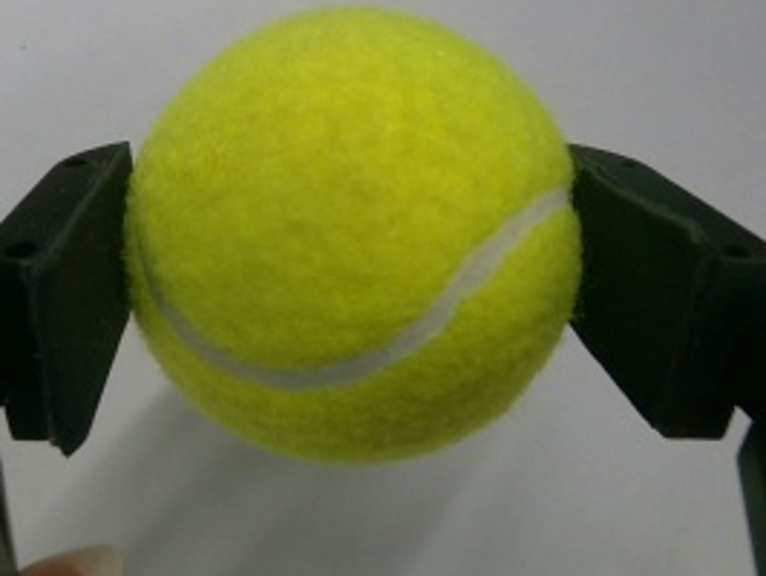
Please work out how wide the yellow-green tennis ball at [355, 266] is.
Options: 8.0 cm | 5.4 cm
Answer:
5.4 cm
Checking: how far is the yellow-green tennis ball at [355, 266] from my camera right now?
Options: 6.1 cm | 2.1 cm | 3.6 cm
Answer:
6.1 cm
